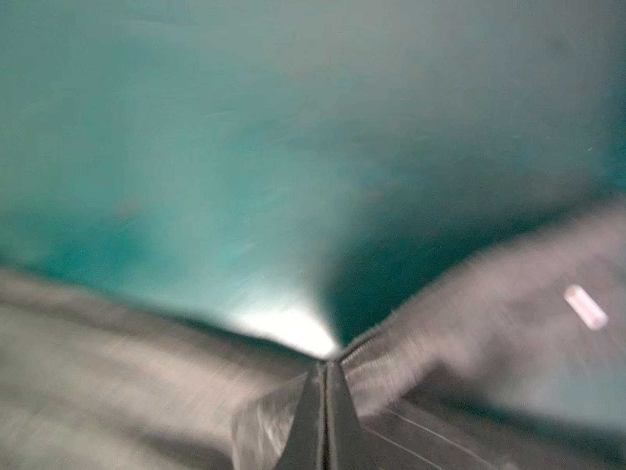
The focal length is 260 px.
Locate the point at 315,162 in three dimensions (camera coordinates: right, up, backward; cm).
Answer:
(0.2, 4.8, -18.5)

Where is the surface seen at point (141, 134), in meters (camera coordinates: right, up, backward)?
(-0.137, 0.075, -0.211)

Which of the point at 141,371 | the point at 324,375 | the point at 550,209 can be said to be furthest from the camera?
the point at 141,371

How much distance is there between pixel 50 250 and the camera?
245 mm

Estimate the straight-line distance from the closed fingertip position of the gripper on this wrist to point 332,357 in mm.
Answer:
112

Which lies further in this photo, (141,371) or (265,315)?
(141,371)

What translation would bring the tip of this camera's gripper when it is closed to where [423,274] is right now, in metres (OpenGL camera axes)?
(0.075, 0.023, -0.084)

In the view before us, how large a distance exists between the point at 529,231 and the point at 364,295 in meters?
0.110

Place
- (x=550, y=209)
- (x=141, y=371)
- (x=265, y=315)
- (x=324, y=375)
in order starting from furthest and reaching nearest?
(x=141, y=371) > (x=265, y=315) > (x=550, y=209) > (x=324, y=375)

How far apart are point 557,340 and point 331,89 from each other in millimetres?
211

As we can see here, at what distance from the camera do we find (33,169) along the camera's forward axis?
23.7 cm

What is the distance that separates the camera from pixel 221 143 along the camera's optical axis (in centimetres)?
19.7

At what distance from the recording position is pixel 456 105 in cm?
16.3

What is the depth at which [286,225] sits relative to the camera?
0.640ft

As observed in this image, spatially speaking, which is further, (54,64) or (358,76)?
(54,64)

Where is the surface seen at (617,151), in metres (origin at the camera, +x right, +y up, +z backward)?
(0.177, 0.045, -0.148)

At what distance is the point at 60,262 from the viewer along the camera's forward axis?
24.4 centimetres

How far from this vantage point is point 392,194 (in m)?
0.177

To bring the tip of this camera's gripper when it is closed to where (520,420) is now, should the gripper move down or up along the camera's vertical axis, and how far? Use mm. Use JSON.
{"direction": "down", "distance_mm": 68}

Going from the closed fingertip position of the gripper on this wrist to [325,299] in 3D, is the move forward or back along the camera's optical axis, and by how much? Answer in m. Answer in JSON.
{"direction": "forward", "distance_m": 0.100}

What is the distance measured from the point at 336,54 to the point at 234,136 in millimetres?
89

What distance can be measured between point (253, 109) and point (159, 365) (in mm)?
211

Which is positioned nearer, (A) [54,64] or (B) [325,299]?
(B) [325,299]

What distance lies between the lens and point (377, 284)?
18.6cm

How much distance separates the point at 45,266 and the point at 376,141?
0.311 m

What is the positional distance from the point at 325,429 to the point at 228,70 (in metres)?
0.210

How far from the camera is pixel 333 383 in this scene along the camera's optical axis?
0.271ft
